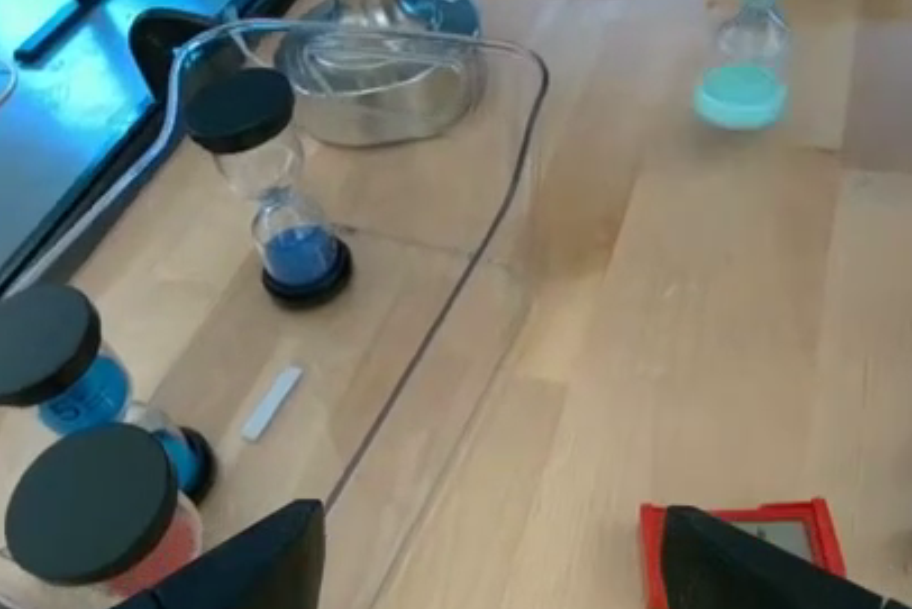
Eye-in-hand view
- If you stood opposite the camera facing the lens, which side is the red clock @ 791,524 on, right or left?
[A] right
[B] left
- B
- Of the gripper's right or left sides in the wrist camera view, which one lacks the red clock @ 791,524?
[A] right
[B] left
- B
